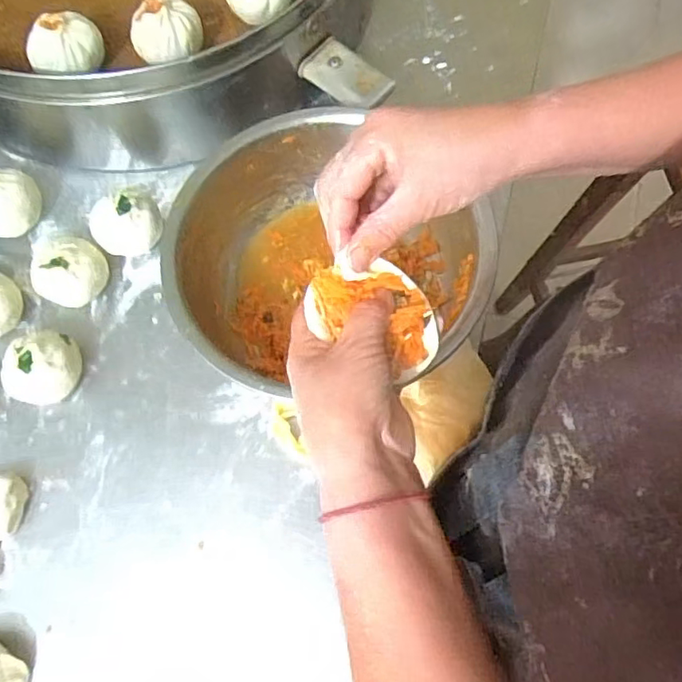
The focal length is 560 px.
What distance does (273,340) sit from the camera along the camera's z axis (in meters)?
0.47

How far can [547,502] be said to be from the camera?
0.21 m

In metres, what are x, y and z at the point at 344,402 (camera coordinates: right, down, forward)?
(0.002, 0.031, 0.283)

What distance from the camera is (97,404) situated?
479 mm

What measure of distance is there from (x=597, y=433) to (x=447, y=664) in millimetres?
120

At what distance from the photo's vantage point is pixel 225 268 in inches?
19.18

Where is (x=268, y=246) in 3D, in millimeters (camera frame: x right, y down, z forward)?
(-66, -86, 511)

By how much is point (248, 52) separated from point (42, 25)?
0.552ft

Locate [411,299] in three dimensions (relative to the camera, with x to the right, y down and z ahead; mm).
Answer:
(42, -25, 337)

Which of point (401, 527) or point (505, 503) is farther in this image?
point (401, 527)

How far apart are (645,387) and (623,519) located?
4.5 cm

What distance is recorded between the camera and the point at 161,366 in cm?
48.8

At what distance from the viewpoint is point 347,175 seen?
1.011 feet

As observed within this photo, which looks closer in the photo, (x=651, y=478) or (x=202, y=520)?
(x=651, y=478)

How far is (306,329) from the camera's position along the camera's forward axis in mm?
338

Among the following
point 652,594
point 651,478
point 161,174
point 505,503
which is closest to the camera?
point 652,594

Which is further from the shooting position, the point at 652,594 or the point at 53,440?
the point at 53,440

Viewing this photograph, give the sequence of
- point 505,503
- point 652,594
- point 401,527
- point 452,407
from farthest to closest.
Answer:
point 452,407 > point 401,527 > point 505,503 > point 652,594

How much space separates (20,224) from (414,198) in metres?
0.39

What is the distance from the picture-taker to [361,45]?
1.906ft

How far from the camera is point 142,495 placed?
1.508 feet

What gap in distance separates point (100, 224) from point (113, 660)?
35.3cm

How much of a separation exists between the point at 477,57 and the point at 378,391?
0.46 metres
